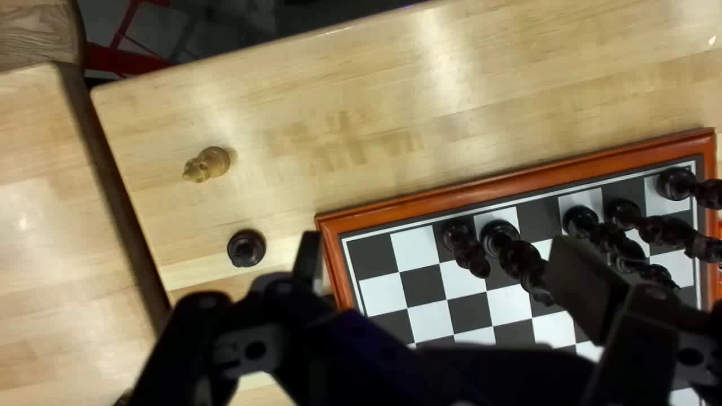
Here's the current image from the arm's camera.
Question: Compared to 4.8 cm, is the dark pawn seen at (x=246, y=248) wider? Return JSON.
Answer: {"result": false}

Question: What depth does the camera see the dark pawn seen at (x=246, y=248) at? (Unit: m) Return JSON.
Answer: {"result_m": 0.402}

